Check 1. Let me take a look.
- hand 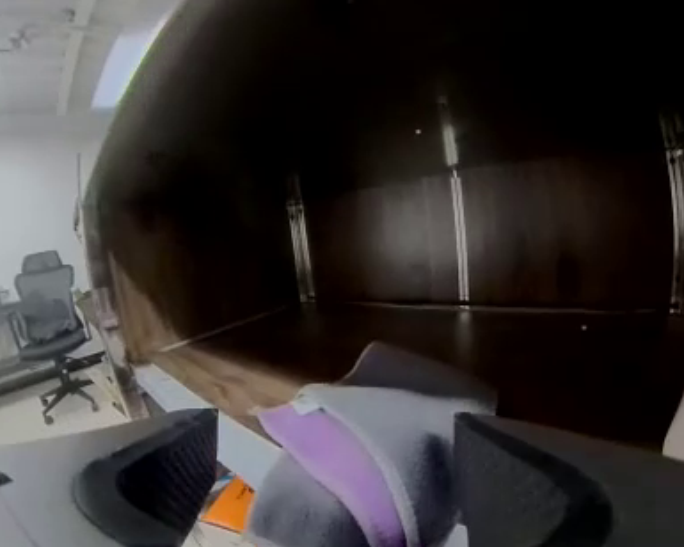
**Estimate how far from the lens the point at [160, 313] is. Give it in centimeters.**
39.5 centimetres

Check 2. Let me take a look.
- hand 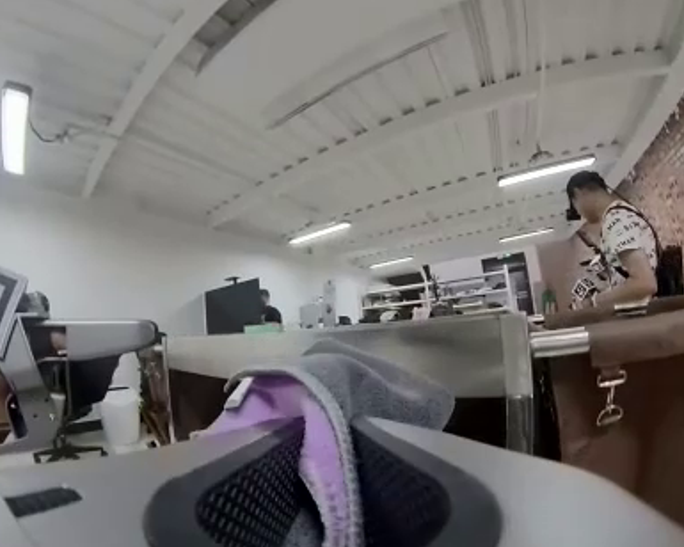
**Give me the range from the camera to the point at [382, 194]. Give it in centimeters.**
407.7 centimetres

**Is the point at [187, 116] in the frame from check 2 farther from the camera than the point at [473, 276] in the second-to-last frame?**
yes

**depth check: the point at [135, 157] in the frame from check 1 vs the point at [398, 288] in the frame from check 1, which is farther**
the point at [398, 288] in the frame from check 1

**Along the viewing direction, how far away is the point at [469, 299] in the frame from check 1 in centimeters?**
43.6 centimetres

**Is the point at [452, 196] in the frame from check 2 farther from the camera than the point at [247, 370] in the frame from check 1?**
yes

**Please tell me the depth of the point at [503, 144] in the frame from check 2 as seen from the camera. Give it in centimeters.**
286.7 centimetres

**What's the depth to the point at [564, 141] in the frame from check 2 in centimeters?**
267.8 centimetres

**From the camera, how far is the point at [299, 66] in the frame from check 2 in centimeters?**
139.6 centimetres

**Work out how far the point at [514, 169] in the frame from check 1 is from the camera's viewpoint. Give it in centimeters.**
36.1 centimetres

